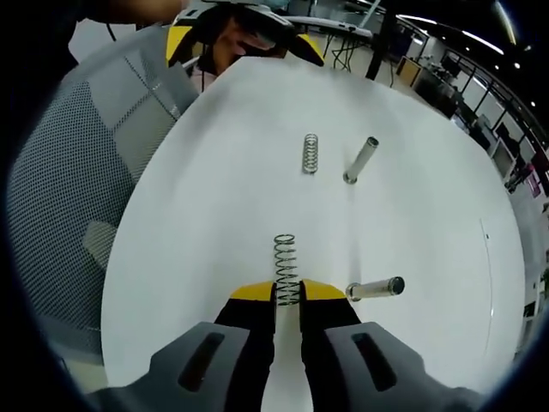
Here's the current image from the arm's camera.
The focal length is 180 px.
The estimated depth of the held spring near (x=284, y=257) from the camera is 13.9 cm.
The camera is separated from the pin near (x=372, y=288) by 10.0 cm.
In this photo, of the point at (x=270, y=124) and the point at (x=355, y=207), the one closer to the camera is the point at (x=355, y=207).
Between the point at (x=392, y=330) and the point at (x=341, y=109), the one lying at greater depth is the point at (x=341, y=109).
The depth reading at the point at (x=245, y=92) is 26.7 cm.
